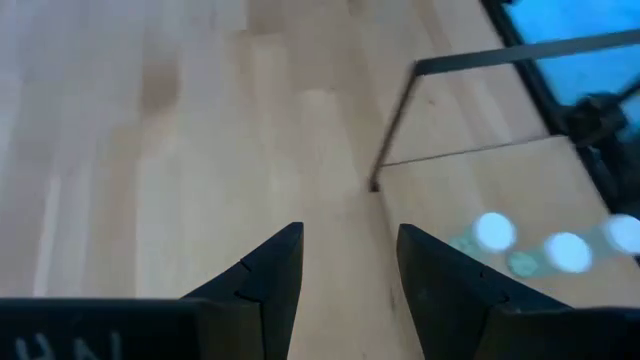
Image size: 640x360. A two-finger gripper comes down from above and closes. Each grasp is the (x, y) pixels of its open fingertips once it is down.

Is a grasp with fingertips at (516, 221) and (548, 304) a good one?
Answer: Yes

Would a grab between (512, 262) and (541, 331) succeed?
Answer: No

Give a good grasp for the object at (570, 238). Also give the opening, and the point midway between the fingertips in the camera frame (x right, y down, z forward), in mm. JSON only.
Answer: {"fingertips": [[527, 228], [557, 292]], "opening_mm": 49, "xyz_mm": [168, 59, 246]}

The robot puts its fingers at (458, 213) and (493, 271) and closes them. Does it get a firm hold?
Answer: Yes

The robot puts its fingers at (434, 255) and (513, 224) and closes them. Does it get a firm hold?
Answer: Yes

